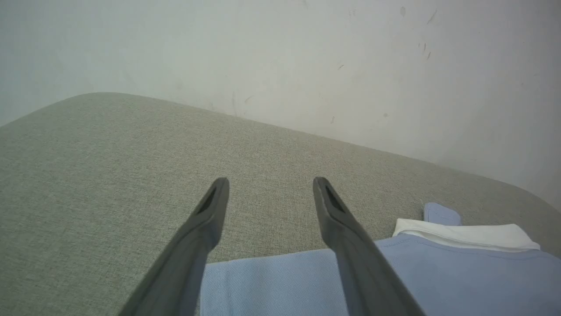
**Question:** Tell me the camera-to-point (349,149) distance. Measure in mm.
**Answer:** 397 mm

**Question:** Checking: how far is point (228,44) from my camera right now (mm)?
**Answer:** 487 mm

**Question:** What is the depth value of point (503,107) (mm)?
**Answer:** 509 mm

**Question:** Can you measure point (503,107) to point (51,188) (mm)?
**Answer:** 854 mm

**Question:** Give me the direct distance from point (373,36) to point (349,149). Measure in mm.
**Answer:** 261 mm

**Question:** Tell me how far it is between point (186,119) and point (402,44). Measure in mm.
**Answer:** 471 mm

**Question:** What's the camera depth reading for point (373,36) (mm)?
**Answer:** 454 mm

